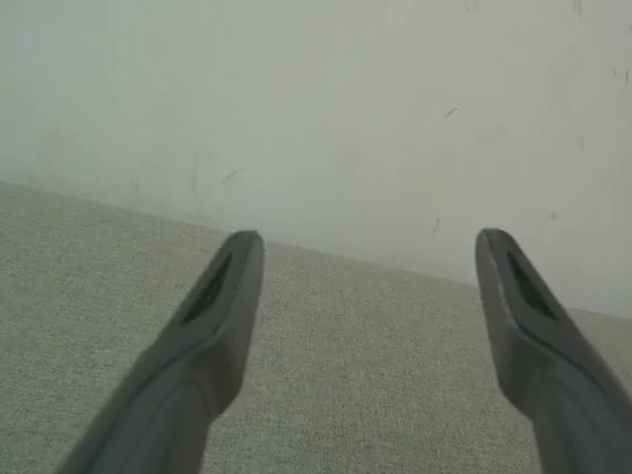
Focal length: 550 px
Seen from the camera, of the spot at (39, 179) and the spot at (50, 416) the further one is the spot at (39, 179).
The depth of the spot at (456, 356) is 37.3 cm.
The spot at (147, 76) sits 54.2 cm from the camera.
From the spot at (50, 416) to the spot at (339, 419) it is 13.4 cm.
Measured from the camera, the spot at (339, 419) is 30.0 cm away.
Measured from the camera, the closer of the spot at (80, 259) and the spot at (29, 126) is the spot at (80, 259).
